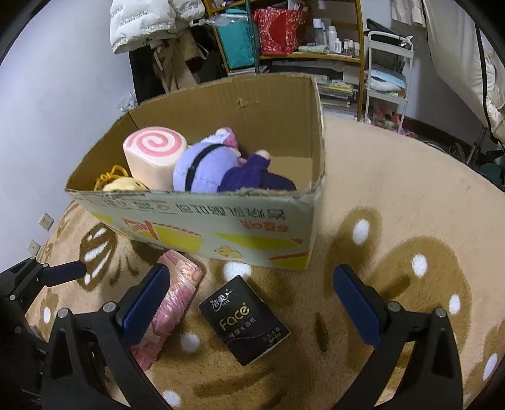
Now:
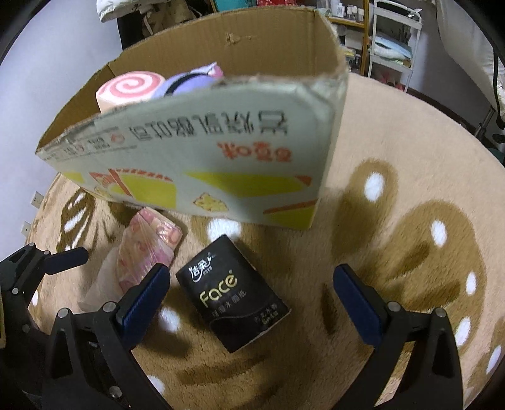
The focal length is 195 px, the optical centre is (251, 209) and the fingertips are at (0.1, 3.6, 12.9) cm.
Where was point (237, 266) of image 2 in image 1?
[249, 299]
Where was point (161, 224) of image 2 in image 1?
[185, 265]
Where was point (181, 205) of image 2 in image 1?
[204, 251]
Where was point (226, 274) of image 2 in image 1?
[240, 305]
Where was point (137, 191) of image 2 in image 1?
[166, 238]
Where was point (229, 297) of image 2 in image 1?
[243, 323]
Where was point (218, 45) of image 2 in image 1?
[230, 107]
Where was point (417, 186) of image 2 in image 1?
[400, 227]
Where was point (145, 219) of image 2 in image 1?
[171, 261]
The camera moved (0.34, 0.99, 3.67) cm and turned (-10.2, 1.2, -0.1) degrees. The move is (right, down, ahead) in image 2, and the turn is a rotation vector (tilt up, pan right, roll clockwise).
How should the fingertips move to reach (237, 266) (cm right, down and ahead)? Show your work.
Same point in image 1: (249, 299)
Lens distortion: small
With the camera's turn undone = (249, 299) rotated by (10.2, -1.2, 0.1) degrees = (245, 260)
Disparity in x = 245 − 237 = 8 px, too small to triangulate
Depth by eye ≈ 11.2 cm
Right of the camera = (x − centre x) × depth ÷ focal length = (237 − 251) × 11.2 ÷ 195 = -0.8 cm
Down from the camera = (y − centre y) × depth ÷ focal length = (266 − 209) × 11.2 ÷ 195 = 3.3 cm
Offset = (right, down, depth) − fingertips = (-0.8, 3.3, 11.2) − (0.1, 3.6, 12.9) = (-0.9, -0.3, -1.7) cm
Between the fingers? yes
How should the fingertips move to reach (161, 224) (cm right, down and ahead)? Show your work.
Same point in image 1: (185, 265)
Lens distortion: small
With the camera's turn undone = (185, 265) rotated by (10.2, -1.2, 0.1) degrees = (183, 229)
Disparity in x = 183 − 161 = 22 px
Pixels from centre = 183 − 251 = -68 px
Depth = (focal length × move right − pixels from centre × move ahead) ÷ disparity = (195 × 0.34 − (-68) × 3.67) ÷ 22 = (66.3 − (-249.56)) ÷ 22 = 315.86 ÷ 22 = 14.4 cm
Right of the camera ≈ -7.2 cm
Down from the camera ≈ 1.2 cm
Offset = (right, down, depth) − fingertips = (-7.2, 1.2, 14.4) − (0.1, 3.6, 12.9) = (-7.3, -2.4, 1.5) cm
Between the fingers? no
